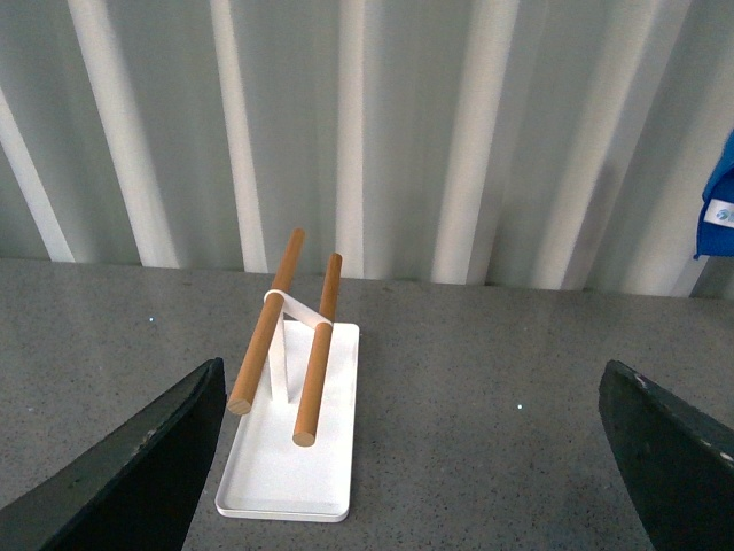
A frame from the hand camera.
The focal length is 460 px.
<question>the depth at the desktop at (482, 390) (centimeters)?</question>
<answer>Depth: 49.9 cm.</answer>
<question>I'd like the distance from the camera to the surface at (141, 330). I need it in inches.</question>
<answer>Around 22.1 in.</answer>
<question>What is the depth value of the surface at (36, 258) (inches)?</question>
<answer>Roughly 28.1 in.</answer>
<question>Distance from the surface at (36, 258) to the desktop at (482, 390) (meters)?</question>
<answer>Around 0.700 m.</answer>
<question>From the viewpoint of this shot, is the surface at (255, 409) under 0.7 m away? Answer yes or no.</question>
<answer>Yes</answer>
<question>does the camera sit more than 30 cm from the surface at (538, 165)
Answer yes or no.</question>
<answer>Yes</answer>
